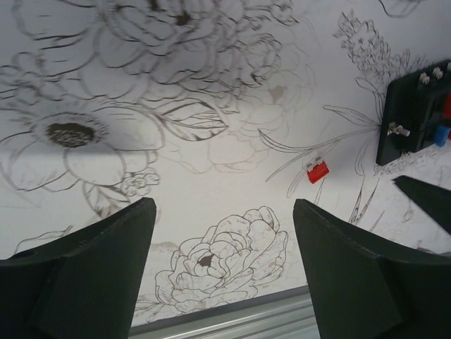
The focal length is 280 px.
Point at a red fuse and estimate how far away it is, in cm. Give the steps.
Location: (317, 169)
Edge pixels: (308, 175), (325, 164)
Size in pixels = √((325 - 308)² + (175 - 164)²) = 20 px
Actual size ≈ 1.8 cm
Depth = focal length · actual size / size in pixels = 280 · 1.8 / 20 = 25.2 cm
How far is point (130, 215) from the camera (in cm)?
11.5
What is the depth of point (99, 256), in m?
0.086
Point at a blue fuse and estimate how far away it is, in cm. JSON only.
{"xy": [440, 130], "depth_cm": 24.4}
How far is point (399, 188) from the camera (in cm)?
22.7
